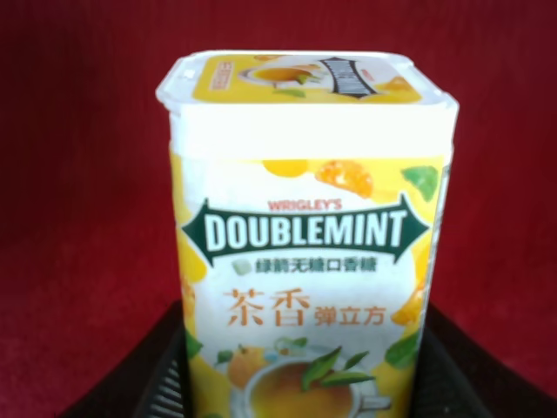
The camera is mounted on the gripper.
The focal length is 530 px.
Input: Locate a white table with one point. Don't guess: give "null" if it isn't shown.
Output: null
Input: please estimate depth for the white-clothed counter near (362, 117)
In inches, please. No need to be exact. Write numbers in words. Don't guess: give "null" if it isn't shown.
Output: null
